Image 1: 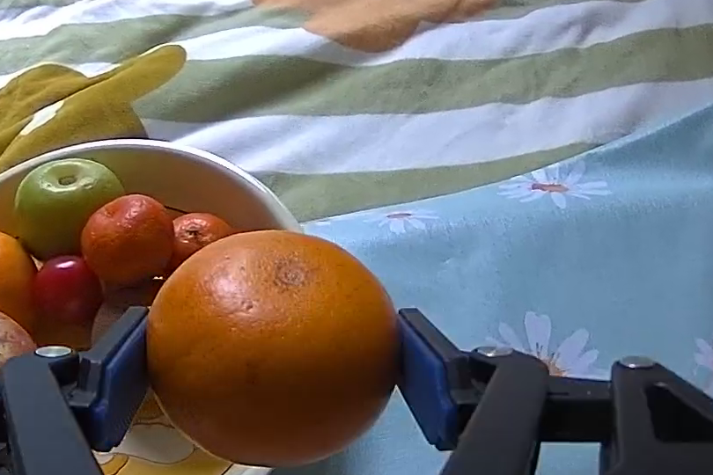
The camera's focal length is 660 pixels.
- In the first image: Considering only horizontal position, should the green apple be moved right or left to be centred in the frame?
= right
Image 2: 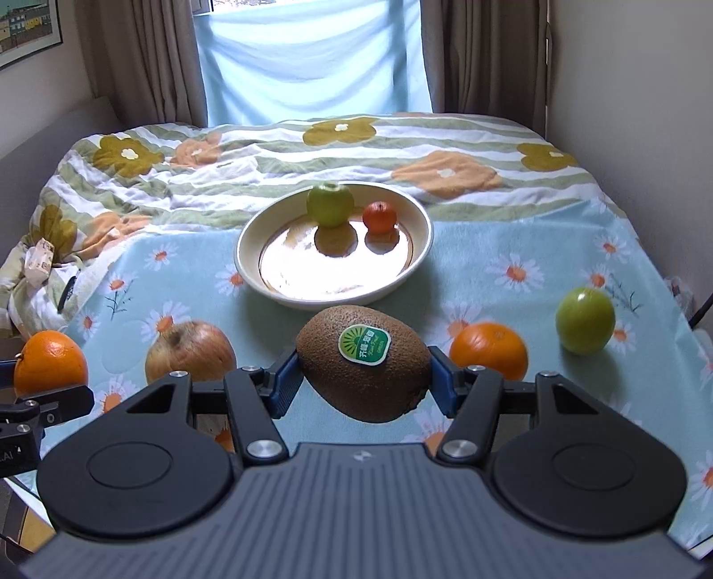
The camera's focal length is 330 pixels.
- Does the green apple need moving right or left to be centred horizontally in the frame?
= left
